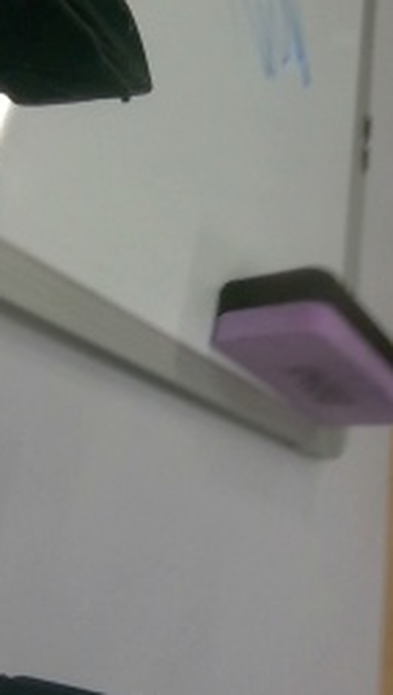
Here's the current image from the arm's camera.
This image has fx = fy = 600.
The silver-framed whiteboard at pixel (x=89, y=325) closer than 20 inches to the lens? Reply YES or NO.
YES.

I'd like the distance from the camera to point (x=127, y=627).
Approx. 8 inches.

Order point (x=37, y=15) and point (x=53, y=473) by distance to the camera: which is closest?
Point (x=37, y=15).

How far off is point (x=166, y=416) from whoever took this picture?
Approx. 9 inches.

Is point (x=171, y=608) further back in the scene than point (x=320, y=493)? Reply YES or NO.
NO.

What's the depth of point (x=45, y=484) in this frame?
Approx. 7 inches.

